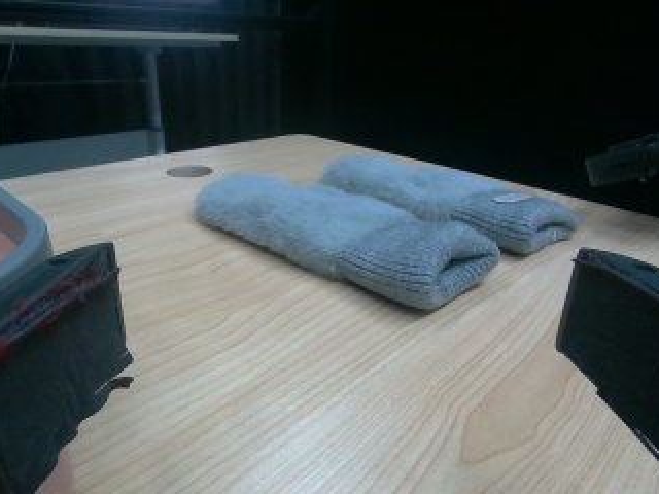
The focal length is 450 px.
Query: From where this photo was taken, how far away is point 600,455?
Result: 6.7 inches
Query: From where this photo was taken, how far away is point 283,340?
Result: 8.6 inches
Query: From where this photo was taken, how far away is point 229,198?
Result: 13.0 inches
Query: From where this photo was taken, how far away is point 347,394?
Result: 7.5 inches
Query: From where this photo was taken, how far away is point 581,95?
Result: 22.4 inches
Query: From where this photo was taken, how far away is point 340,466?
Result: 6.2 inches
